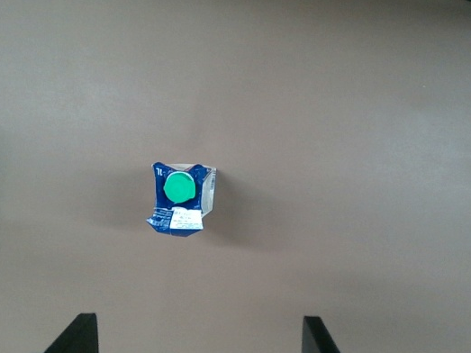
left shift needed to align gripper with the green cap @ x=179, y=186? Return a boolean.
True
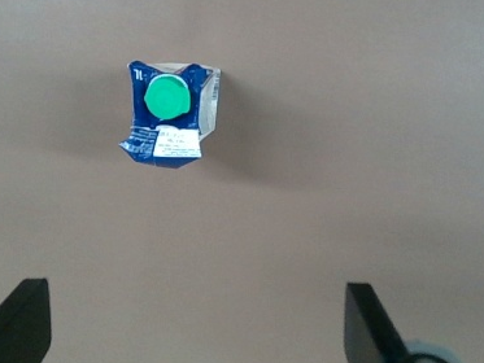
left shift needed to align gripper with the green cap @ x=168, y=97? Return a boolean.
True
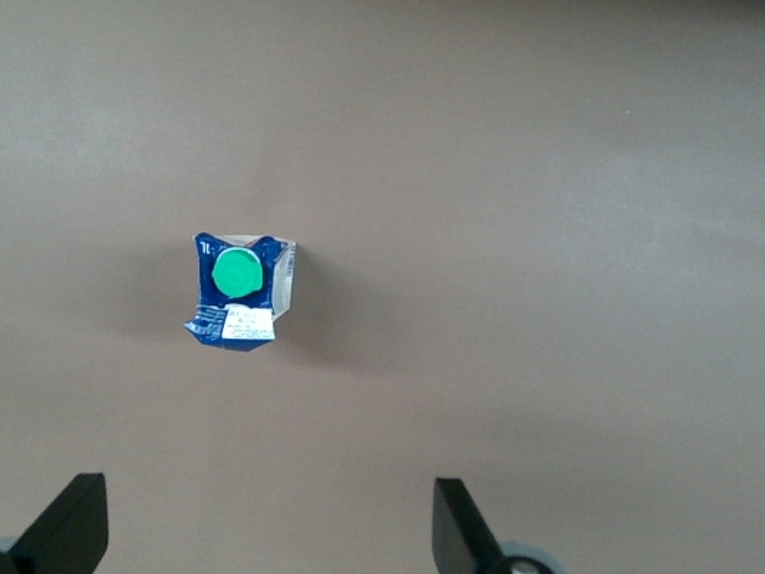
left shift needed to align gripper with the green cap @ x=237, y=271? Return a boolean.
True
